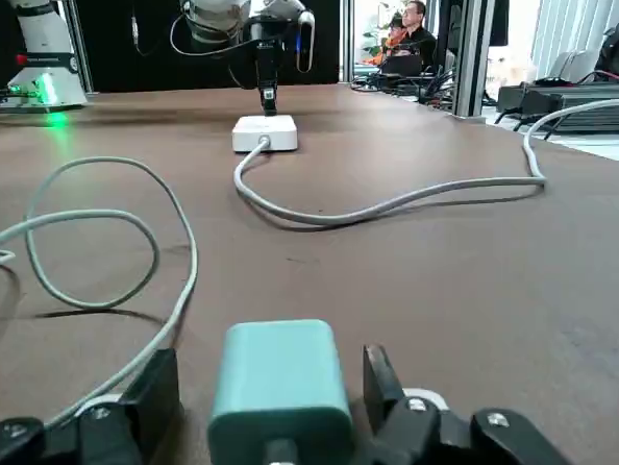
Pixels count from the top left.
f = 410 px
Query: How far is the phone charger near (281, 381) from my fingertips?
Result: 3.4 centimeters
